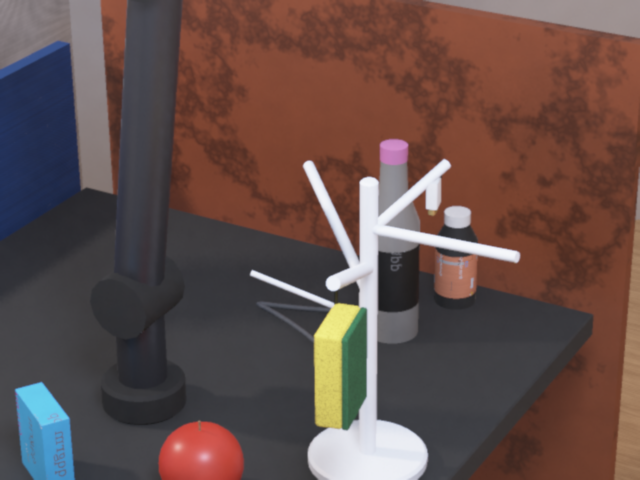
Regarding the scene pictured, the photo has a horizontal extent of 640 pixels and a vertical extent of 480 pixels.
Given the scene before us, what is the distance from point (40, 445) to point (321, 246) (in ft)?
1.98

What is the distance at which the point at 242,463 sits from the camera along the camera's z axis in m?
1.71

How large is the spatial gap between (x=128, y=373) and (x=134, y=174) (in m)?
0.23

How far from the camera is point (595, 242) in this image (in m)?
2.10

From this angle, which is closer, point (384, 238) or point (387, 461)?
point (387, 461)

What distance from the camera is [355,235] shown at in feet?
7.46

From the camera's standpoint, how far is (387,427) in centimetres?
181.6

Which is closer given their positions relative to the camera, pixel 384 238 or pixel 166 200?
pixel 166 200

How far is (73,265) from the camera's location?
2171mm

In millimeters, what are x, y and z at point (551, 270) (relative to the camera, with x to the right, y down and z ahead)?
(281, 37, 2147)

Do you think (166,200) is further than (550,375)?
No

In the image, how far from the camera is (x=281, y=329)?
2026mm

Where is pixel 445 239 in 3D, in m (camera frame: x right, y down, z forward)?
(0.114, 0.000, 1.615)

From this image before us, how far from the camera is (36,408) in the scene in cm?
171.6

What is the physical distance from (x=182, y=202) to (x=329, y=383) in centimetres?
88.7

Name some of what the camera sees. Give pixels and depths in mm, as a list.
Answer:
- sponge (340, 366): 1541 mm
- plug (433, 196): 1690 mm

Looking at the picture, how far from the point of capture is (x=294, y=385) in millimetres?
1917

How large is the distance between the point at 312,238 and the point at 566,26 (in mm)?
476
